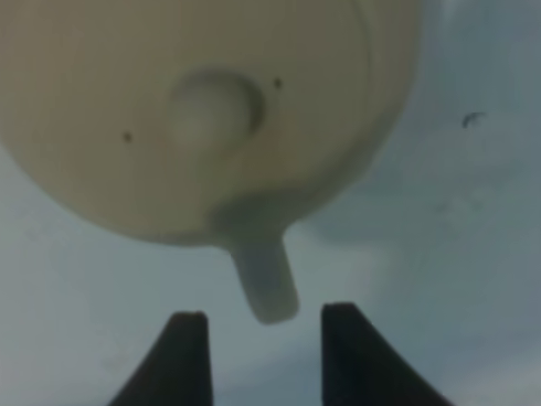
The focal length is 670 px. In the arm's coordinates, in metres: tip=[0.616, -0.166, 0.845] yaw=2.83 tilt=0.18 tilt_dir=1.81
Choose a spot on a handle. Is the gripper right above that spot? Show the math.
Handle: at (261, 259)
Where the gripper would land: (232, 256)
Error right in the image ≈ 0.006 m
Error up in the image ≈ -0.002 m
Image right, in the arm's axes = (cos(yaw), sin(yaw)) = (cos(2.83), sin(2.83)) = (-0.952, 0.307)
Image up, in the arm's axes = (-sin(yaw), cos(yaw)) = (-0.307, -0.952)
Move = error right × image right + error up × image up = 0.006 × (-0.952, 0.307) + (-0.002) × (-0.307, -0.952) = (-0.005, 0.004) m
Goal = tip + move = (0.616, -0.166) + (-0.005, 0.004) = (0.611, -0.162) m
Length of the move = √((-0.005)² + 0.004²) = 0.006 m
Lined up (within 0.02 m)? 0.006 < 0.02, so yes
